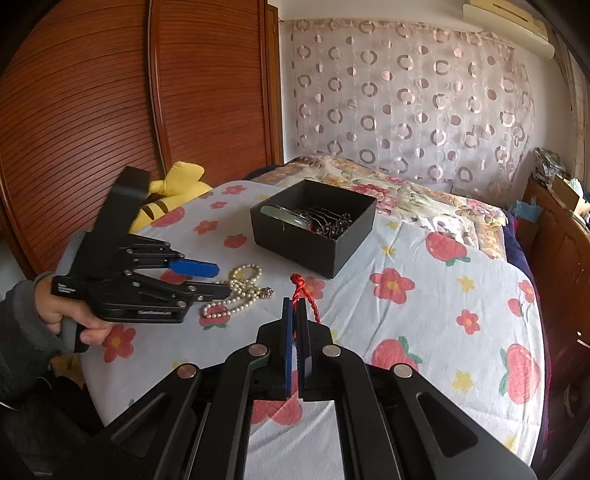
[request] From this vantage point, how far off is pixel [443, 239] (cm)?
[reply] 31.4 centimeters.
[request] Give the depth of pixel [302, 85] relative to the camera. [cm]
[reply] 177.9 centimeters.
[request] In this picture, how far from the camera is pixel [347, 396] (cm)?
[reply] 5.5 centimeters.
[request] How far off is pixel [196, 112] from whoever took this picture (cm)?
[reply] 80.3 centimeters.
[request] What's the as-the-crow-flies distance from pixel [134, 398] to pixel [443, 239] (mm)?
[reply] 459 millimeters.
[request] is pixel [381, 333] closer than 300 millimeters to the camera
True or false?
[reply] True.
